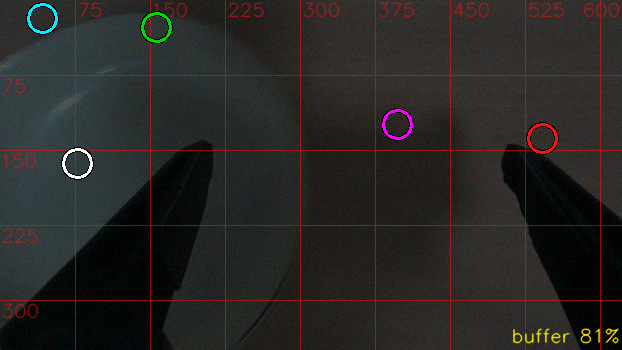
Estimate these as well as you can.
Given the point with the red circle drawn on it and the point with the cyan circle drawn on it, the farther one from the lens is the point with the cyan circle drawn on it.
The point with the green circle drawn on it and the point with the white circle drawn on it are 0.071 m apart.
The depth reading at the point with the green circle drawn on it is 0.173 m.
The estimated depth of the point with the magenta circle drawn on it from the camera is 0.171 m.
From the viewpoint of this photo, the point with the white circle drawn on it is 0.176 m away.
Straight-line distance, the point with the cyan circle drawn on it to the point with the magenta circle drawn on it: 0.189 m.
